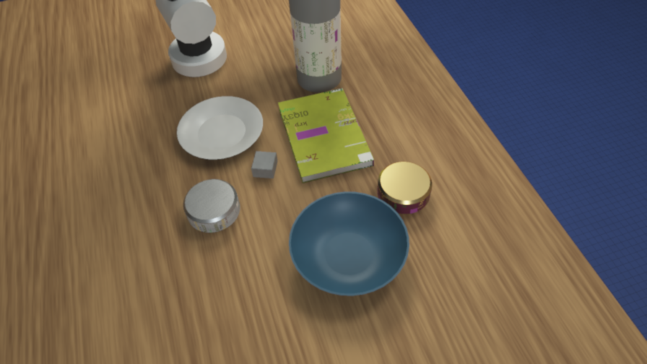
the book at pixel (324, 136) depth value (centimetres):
91.4
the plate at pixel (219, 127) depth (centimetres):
95.5
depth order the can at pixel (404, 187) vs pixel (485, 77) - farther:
pixel (485, 77)
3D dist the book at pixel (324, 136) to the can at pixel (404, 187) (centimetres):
18.1
